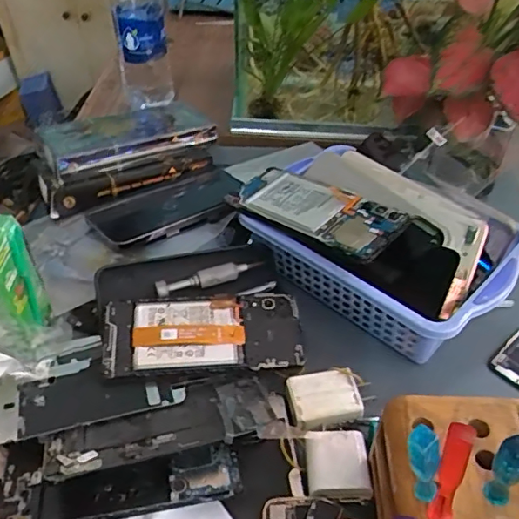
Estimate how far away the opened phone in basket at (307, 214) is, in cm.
48.4
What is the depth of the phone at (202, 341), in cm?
44.9
